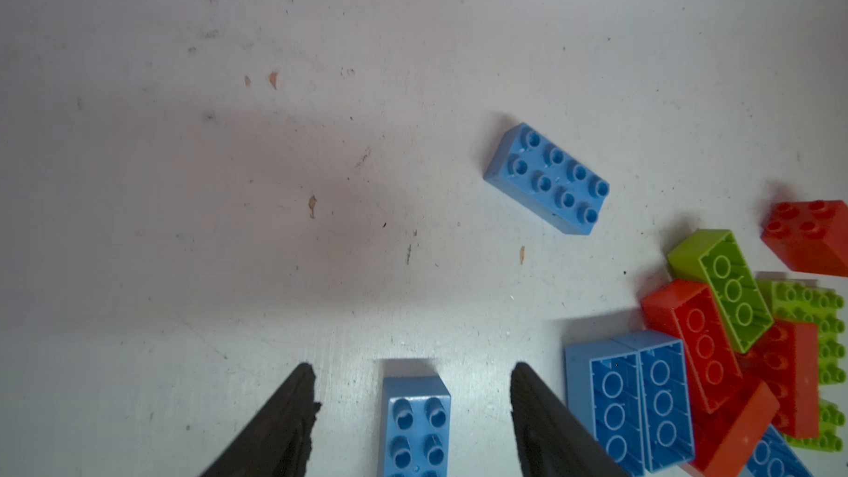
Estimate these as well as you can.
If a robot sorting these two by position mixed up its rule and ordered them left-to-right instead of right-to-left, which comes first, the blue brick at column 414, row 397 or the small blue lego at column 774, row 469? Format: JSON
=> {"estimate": "the blue brick"}
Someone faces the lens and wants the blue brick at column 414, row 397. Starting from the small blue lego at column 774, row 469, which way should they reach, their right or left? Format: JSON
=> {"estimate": "right"}
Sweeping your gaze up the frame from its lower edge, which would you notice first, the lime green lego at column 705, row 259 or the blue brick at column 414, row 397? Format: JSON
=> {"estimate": "the blue brick"}
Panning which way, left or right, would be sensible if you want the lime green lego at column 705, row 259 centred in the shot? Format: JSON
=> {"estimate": "right"}
